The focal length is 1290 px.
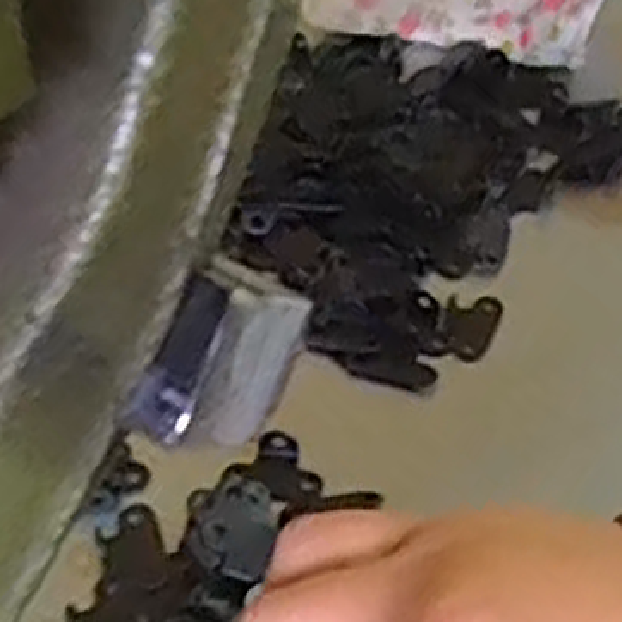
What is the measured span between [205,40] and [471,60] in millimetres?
394

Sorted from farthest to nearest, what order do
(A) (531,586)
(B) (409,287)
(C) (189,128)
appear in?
(B) (409,287) > (A) (531,586) > (C) (189,128)

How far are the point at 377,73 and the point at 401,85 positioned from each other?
0.012 m

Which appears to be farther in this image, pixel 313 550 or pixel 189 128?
pixel 313 550

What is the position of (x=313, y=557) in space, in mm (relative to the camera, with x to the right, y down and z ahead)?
(1, 55, 289)

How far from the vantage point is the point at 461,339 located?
0.417m

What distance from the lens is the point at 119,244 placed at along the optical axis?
13.9 cm

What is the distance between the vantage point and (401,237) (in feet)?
1.456

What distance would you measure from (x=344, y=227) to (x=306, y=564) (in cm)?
17.9

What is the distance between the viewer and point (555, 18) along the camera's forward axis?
49.9cm

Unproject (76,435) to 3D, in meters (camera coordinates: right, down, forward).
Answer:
(-0.027, 0.014, 0.150)

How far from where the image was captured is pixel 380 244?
44.1 centimetres

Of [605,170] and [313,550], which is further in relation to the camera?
[605,170]

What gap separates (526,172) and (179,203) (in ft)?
1.147

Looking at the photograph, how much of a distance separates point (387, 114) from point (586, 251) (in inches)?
3.90

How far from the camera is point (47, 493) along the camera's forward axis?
153 mm

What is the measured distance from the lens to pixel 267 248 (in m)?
0.443

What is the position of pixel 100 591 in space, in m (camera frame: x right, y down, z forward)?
(-0.056, 0.075, 0.351)

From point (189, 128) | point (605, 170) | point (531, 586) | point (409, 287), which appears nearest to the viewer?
point (189, 128)

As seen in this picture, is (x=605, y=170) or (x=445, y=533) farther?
(x=605, y=170)

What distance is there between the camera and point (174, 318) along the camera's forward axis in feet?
0.484

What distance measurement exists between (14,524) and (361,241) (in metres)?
0.296

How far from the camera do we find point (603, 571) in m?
0.257
